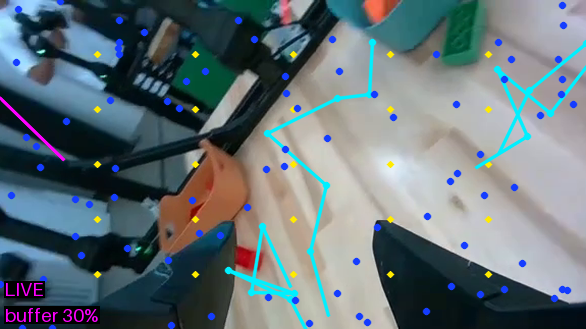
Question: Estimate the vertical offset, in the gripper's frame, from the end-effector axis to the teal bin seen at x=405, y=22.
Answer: Up: 3.7 inches

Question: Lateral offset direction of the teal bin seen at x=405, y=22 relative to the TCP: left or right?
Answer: Right

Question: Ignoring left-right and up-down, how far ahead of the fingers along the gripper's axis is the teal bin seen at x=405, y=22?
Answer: 12.3 inches

